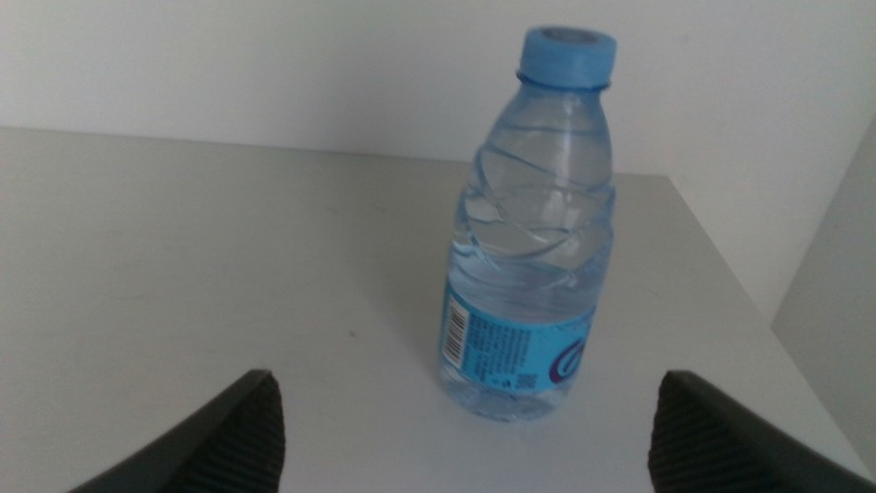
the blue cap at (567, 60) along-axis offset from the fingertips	4.2 inches
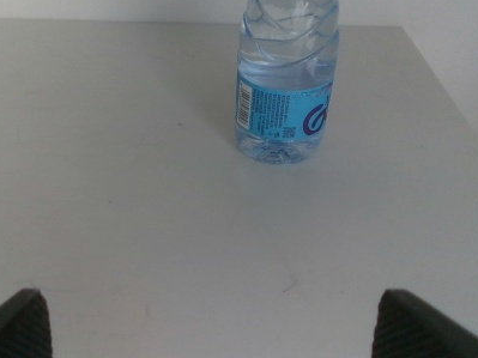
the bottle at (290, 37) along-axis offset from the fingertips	9.5 inches
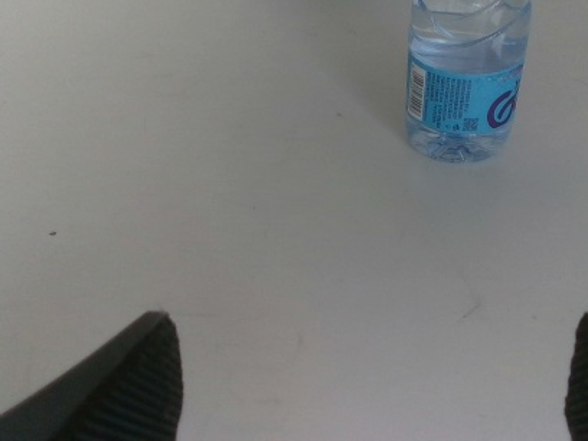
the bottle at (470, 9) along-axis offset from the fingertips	9.5 inches
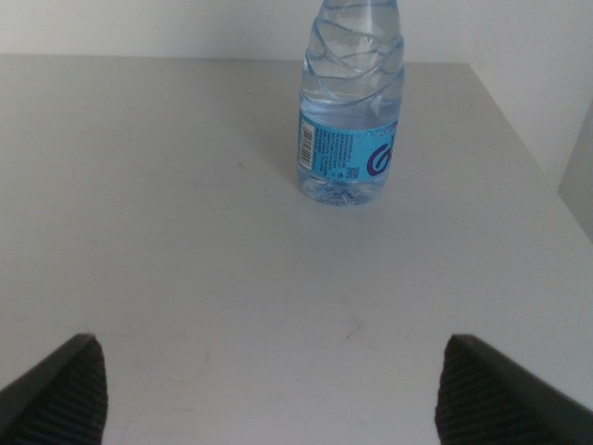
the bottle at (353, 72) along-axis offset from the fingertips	9.5 inches
